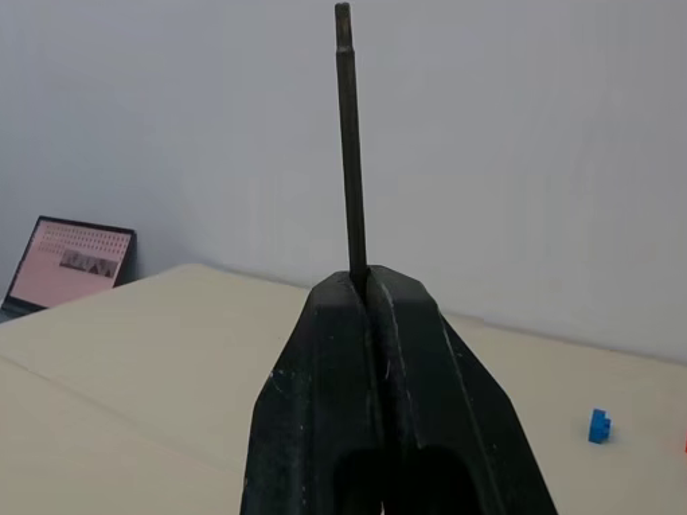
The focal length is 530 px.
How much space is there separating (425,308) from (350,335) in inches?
0.52

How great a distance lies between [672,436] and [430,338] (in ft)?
1.62

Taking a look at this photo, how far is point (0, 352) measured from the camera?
2.004 ft

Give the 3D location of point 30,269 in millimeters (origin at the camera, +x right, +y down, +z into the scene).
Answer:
(-704, 28, 1139)

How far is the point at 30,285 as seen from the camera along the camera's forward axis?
3.683ft

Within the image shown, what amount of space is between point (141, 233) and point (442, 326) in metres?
1.03

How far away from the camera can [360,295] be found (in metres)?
0.10

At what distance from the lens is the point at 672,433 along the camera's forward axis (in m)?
0.47

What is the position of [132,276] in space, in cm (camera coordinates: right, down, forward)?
(-43.5, 3.9, 106.5)

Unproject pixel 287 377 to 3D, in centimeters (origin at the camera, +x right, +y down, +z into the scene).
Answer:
(-0.7, 1.5, 6.9)

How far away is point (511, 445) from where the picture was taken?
0.208 feet

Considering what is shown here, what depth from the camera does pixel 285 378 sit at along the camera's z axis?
6.9 centimetres

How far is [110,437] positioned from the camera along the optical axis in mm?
450

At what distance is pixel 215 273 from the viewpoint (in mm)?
882

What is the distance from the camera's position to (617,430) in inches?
18.60
